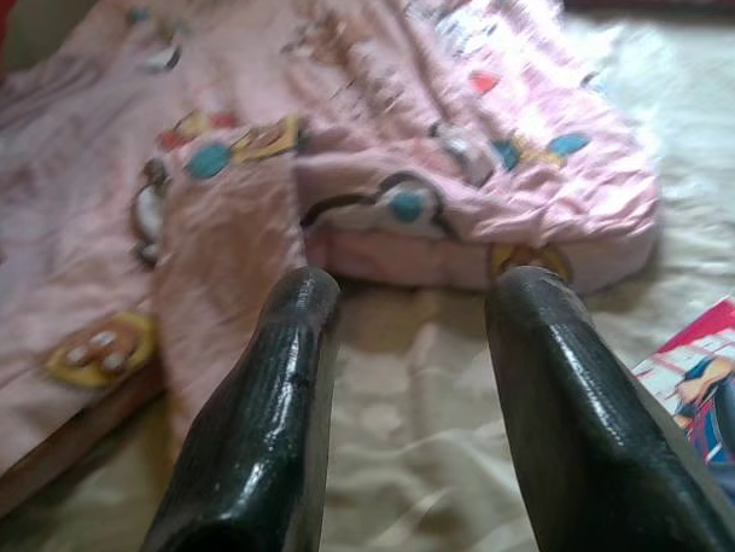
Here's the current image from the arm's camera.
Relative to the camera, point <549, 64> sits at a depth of 29.0 in.
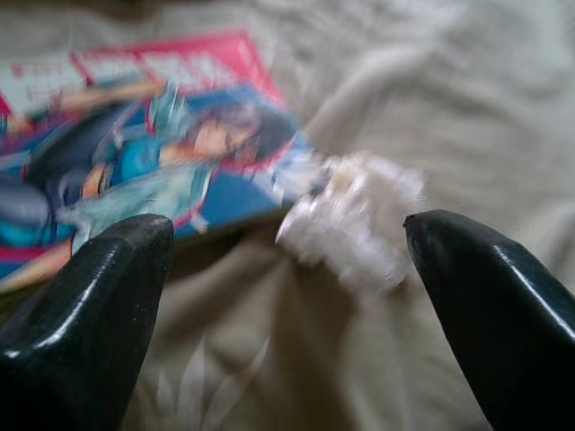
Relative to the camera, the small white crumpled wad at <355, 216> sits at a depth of 6.2 in.
